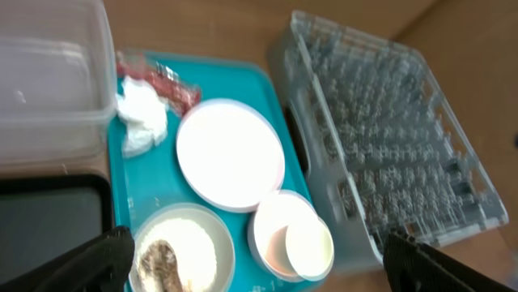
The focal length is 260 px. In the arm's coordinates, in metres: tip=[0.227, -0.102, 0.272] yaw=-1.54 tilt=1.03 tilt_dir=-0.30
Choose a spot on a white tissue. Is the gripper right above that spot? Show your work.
White tissue: at (141, 106)
Going straight down, the gripper lands at: (148, 270)
Gap right in the image: about -0.052 m
Gap up in the image: about 0.203 m
Image right, in the arm's axes = (cos(yaw), sin(yaw)) = (cos(-1.54), sin(-1.54)) = (0.031, -1.000)
Image up, in the arm's axes = (-sin(yaw), cos(yaw)) = (1.000, 0.031)
Move = gap right * image right + gap up * image up = -0.052 * (0.031, -1.000) + 0.203 * (1.000, 0.031) = (0.201, 0.058) m
New position = tip + move = (0.227, -0.102) + (0.201, 0.058) = (0.428, -0.044) m
Distance to move = sqrt(0.201^2 + 0.058^2) = 0.209 m
Lined up (within 0.02 m)? 0.209 >= 0.02, so no
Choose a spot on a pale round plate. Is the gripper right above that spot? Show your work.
Pale round plate: at (229, 148)
Going straight down, the gripper lands at: (148, 270)
Gap right in the image: about 0.094 m
Gap up in the image: about 0.189 m
Image right, in the arm's axes = (cos(yaw), sin(yaw)) = (cos(-1.54), sin(-1.54)) = (0.031, -1.000)
Image up, in the arm's axes = (-sin(yaw), cos(yaw)) = (1.000, 0.031)
Move = gap right * image right + gap up * image up = 0.094 * (0.031, -1.000) + 0.189 * (1.000, 0.031) = (0.192, -0.088) m
New position = tip + move = (0.227, -0.102) + (0.192, -0.088) = (0.419, -0.190) m
Distance to move = sqrt(0.192^2 + (-0.088)^2) = 0.211 m
Lined up (within 0.02 m)? 0.211 >= 0.02, so no
